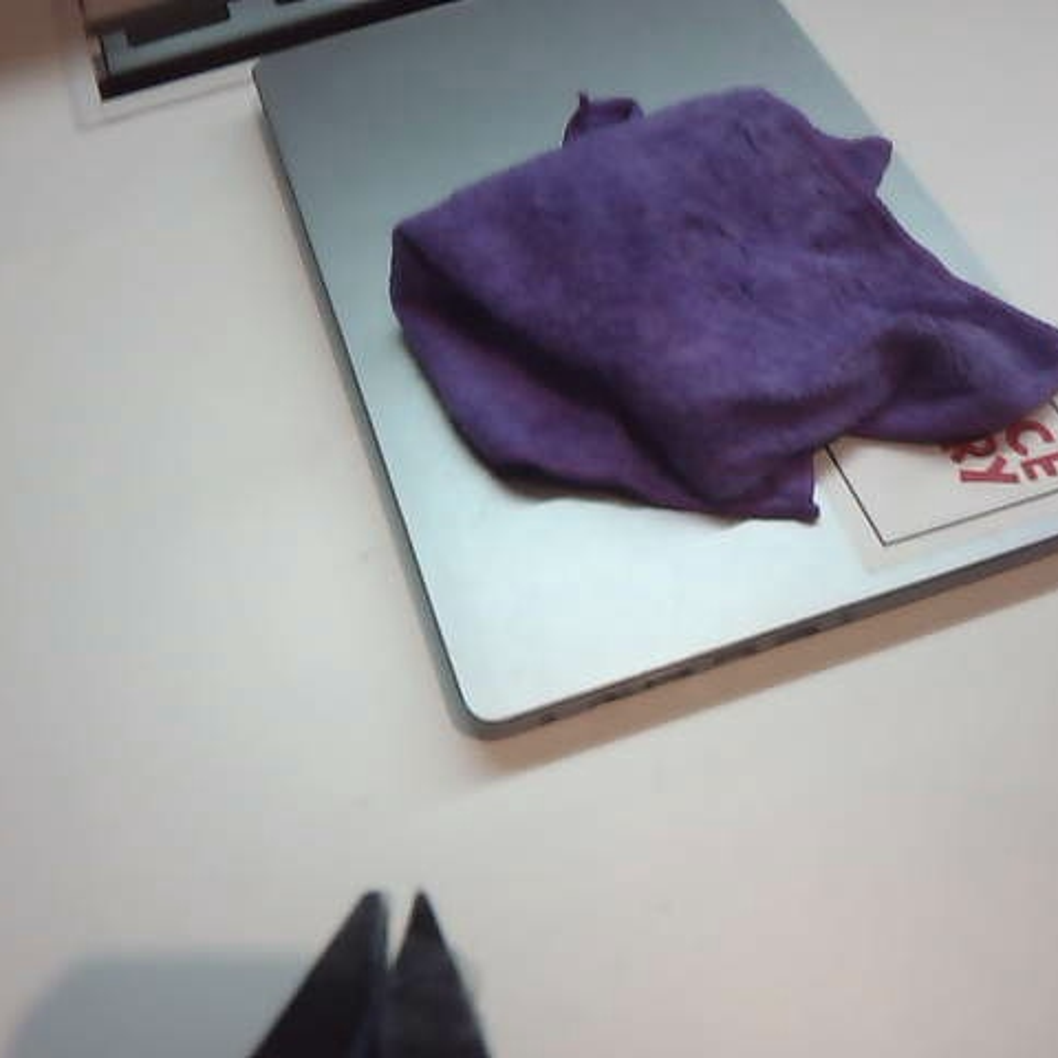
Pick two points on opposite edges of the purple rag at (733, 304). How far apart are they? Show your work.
True size ≈ 16.7 cm
Edge pixels: (496, 469), (881, 203)
Size in the image = √((881 − 496)² + (469 − 203)²) = 468 px
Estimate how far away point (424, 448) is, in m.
0.34
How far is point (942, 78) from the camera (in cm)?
44.2
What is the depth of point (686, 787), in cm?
30.4
